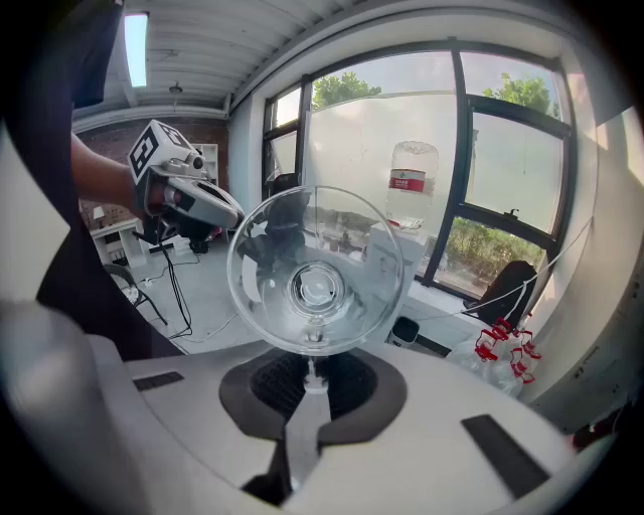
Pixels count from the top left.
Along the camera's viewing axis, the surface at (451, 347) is 85.1 centimetres out.
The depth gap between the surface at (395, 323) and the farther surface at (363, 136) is 16.6 centimetres.
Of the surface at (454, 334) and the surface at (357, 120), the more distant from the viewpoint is the surface at (357, 120).
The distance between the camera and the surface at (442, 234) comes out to 97.6 centimetres.
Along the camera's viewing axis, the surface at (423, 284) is 116.2 centimetres out.
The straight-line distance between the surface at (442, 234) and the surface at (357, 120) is 135.0 centimetres.
